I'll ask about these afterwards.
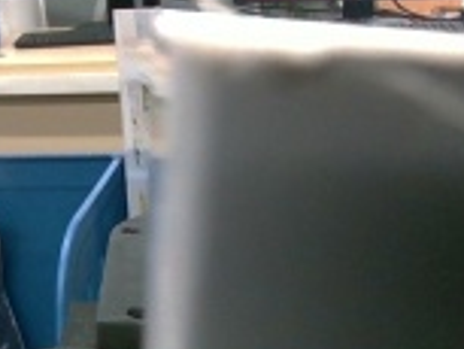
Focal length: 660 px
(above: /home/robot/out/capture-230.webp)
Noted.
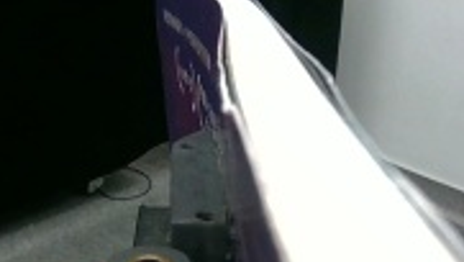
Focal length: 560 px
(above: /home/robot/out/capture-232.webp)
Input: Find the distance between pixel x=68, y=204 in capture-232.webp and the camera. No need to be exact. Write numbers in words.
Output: One hundred seventy-five centimetres
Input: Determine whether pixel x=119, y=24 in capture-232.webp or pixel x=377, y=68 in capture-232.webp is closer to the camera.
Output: Pixel x=119, y=24 in capture-232.webp
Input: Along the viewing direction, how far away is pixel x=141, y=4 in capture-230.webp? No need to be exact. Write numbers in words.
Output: One hundred seventy-six centimetres
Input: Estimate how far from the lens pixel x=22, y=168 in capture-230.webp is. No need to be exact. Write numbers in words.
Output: Twenty-five centimetres
